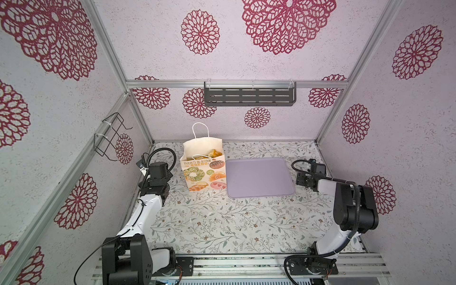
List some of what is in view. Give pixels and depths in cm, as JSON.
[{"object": "knotted golden bun", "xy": [213, 153], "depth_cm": 90.1}, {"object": "printed white paper bag", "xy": [203, 164], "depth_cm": 83.1}]
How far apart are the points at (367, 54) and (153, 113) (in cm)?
116.7
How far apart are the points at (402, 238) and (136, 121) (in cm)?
142.4
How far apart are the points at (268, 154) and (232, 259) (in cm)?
66.1
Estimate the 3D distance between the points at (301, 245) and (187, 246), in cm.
53.0
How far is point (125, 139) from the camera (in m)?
0.987
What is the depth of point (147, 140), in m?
1.238
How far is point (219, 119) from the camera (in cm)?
114.8
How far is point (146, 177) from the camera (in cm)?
65.8
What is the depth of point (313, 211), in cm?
91.3
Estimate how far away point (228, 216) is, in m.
0.898
